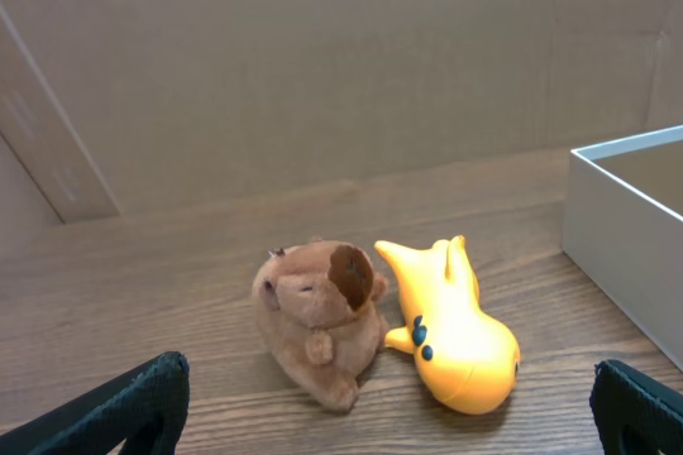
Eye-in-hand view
Query: To tap the brown plush animal on the edge nearest to the gripper, which edge should the gripper aim for, right or left as seen by the camera?
A. right
B. left
Result: A.
Query: If the image were spun a whole turn in its own plane, would the brown plush animal lie to the left or right of the yellow toy?
A. right
B. left
Result: B.
